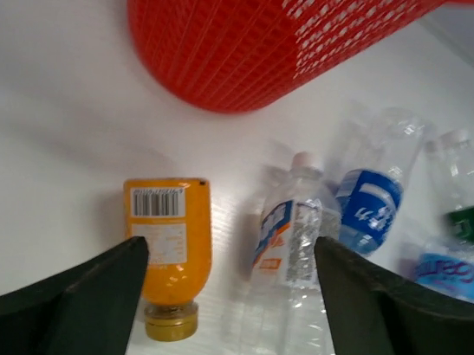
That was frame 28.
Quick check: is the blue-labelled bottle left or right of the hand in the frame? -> right
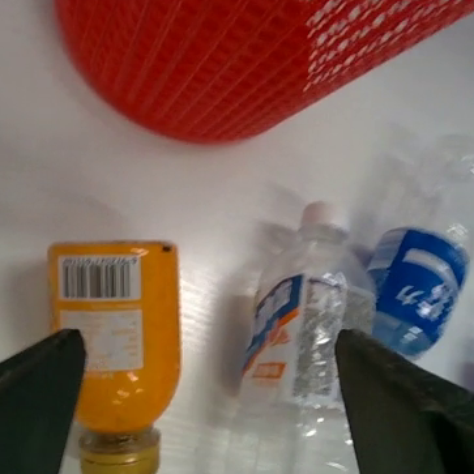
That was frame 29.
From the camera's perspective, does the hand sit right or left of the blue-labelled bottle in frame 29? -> left
